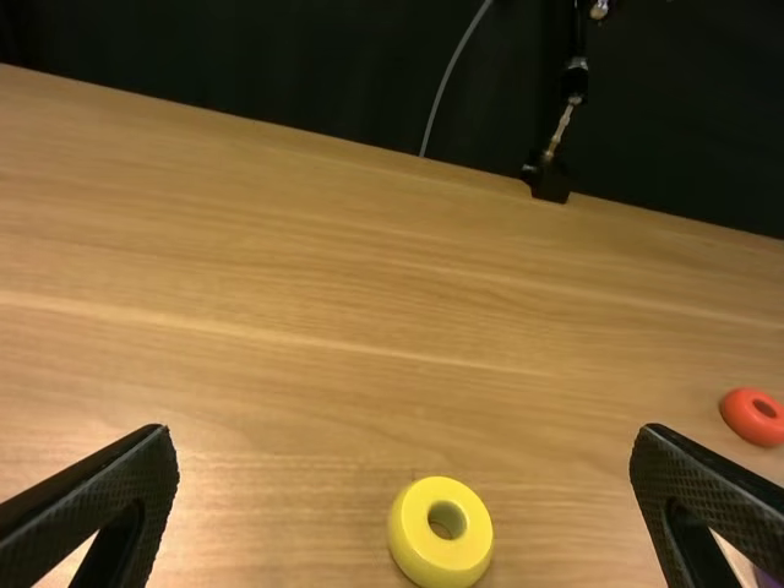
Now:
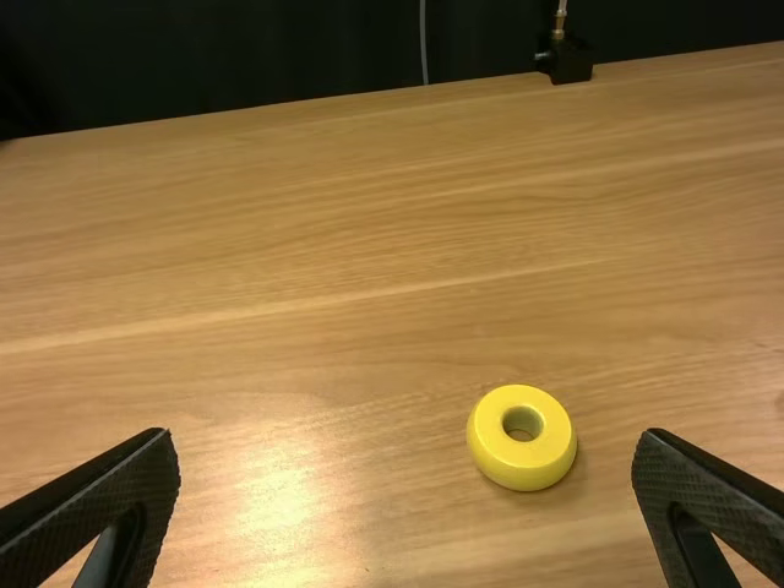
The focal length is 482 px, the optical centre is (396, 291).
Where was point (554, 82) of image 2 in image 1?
[534, 195]
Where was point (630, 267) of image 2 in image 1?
[568, 388]
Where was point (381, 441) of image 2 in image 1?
[299, 501]
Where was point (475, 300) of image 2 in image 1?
[423, 379]
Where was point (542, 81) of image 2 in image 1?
[523, 190]
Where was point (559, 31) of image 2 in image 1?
[549, 153]
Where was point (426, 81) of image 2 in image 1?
[422, 154]
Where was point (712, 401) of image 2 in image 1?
[616, 539]
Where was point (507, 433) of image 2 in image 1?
[430, 525]
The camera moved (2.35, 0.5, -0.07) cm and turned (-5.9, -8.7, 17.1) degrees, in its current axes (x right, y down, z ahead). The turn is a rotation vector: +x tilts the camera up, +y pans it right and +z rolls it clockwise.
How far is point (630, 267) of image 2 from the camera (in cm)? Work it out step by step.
Match in image 1: (568, 388)
Lens distortion: small
With the camera's turn undone = (568, 388) rotated by (5.9, 8.7, -17.1) degrees = (668, 274)
Disparity in x = 668 − 630 = 38 px
Pixels from centre = 668 − 396 = 272 px
Depth = (focal length × move right − pixels from centre × move ahead) / disparity = (482 × 2.35 − 272 × (-0.07)) / 38 = (1132.7 − (-19.04)) / 38 = 1151.74 / 38 = 30.3 cm
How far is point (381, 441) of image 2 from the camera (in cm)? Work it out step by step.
Match in image 1: (299, 501)
Lens distortion: small
With the camera's turn undone = (299, 501) rotated by (5.9, 8.7, -17.1) degrees = (430, 451)
Disparity in x = 430 − 381 = 49 px
Pixels from centre = 430 − 396 = 34 px
Depth = (focal length × move right − pixels from centre × move ahead) / disparity = (482 × 2.35 − 34 × (-0.07)) / 49 = (1132.7 − (-2.38)) / 49 = 1135.08 / 49 = 23.2 cm
